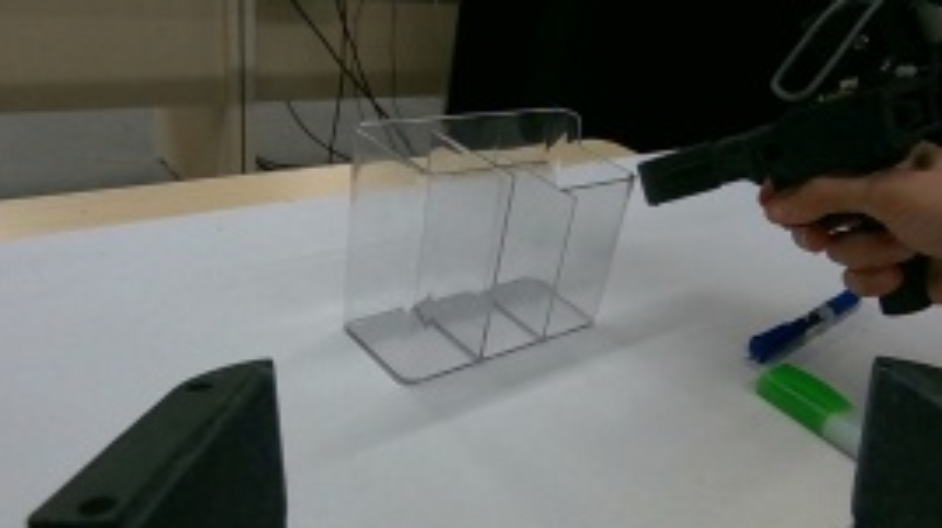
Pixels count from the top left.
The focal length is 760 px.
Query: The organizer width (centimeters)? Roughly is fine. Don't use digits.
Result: thirteen centimetres
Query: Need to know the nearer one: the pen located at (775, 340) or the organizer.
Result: the organizer
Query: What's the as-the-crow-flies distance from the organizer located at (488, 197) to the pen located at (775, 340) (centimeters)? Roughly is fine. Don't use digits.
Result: nineteen centimetres
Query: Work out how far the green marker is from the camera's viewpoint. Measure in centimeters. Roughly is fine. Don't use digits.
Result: thirty-seven centimetres
